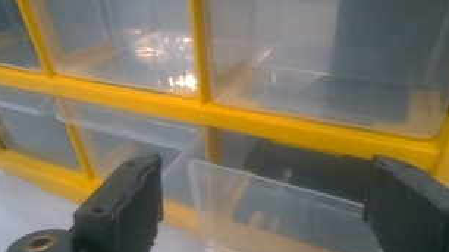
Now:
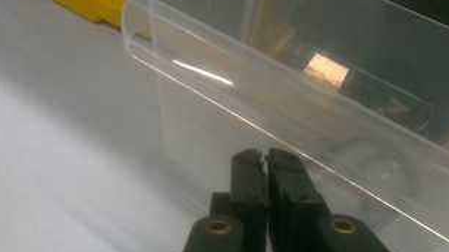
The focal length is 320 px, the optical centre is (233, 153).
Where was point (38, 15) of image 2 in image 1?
[33, 208]
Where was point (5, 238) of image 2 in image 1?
out of view
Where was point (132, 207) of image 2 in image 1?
out of view
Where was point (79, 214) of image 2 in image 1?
out of view
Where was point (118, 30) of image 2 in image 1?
hidden
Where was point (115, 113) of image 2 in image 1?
out of view
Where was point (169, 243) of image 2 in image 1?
out of view
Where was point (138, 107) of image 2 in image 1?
out of view
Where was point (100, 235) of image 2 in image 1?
out of view
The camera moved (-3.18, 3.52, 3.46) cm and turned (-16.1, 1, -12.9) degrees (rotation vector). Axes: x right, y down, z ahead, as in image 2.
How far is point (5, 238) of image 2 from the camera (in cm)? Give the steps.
In image 1: out of view, so can't triangulate
Depth by eye ~ 14.3 cm
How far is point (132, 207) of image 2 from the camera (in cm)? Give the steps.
In image 1: out of view, so can't triangulate
Depth by eye ~ 16.1 cm
